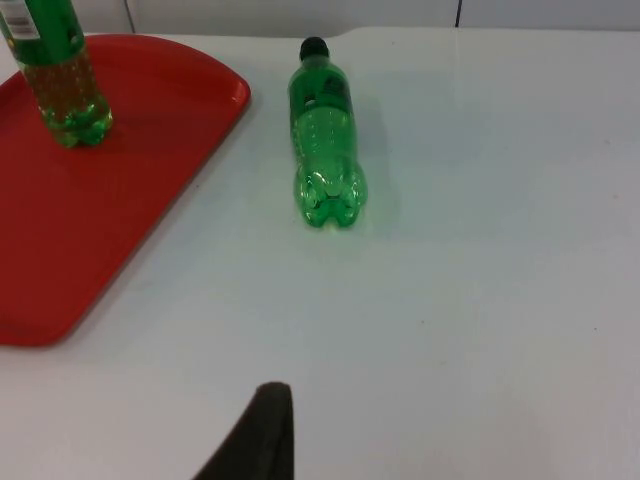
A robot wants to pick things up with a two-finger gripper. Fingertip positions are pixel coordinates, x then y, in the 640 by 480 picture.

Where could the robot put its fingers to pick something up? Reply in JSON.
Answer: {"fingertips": [[279, 120], [361, 115]]}

